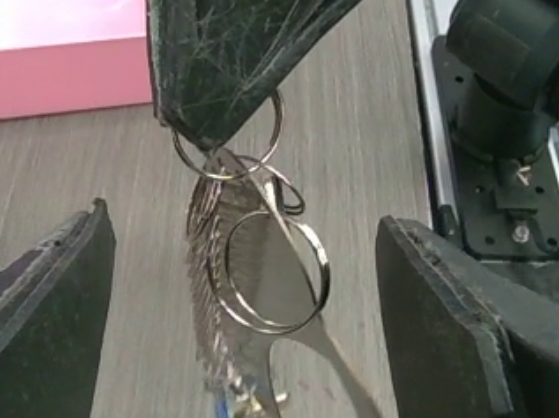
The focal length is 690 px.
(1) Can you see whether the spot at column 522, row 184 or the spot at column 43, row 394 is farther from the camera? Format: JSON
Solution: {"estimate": "spot at column 522, row 184"}
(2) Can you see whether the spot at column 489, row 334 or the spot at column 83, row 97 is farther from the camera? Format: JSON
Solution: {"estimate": "spot at column 83, row 97"}
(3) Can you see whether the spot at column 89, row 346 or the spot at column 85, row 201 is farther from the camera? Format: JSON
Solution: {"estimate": "spot at column 85, row 201"}
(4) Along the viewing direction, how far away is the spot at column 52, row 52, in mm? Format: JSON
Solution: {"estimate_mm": 451}
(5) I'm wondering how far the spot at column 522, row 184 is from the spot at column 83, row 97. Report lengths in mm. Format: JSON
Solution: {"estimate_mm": 313}
